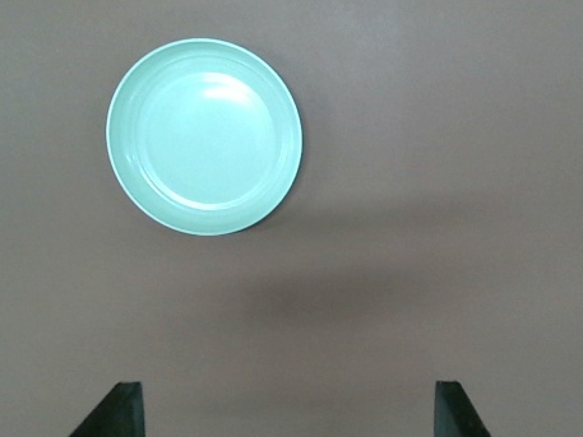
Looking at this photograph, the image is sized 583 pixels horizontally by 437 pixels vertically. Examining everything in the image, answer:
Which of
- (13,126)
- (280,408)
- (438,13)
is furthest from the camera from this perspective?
(280,408)

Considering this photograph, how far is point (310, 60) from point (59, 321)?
40.7cm

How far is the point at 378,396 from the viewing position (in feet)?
1.89

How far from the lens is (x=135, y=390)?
152mm

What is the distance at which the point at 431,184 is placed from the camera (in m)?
0.52

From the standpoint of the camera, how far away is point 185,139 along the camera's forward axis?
1.713ft

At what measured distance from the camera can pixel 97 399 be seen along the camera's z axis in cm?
59.9

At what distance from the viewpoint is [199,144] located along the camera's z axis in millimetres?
522

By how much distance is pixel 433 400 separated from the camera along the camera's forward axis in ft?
1.88

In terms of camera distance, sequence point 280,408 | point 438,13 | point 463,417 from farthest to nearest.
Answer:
point 280,408 → point 438,13 → point 463,417

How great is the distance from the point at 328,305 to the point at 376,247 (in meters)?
0.09

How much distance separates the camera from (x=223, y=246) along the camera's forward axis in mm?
550

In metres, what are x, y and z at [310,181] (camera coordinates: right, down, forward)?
(0.021, -0.040, 0.529)

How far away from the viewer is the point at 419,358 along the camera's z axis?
0.56 m

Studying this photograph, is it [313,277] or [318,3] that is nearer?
[318,3]

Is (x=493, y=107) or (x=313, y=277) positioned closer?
(x=493, y=107)

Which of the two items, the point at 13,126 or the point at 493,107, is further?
the point at 13,126

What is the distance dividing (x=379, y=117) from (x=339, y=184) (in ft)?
0.27

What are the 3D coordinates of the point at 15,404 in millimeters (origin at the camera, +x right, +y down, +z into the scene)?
(-325, 220, 608)

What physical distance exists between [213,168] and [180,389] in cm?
26.4

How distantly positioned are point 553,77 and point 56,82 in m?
0.52

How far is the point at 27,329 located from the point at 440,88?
0.53 meters

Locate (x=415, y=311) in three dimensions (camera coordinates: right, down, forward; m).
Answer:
(0.139, 0.104, 0.551)
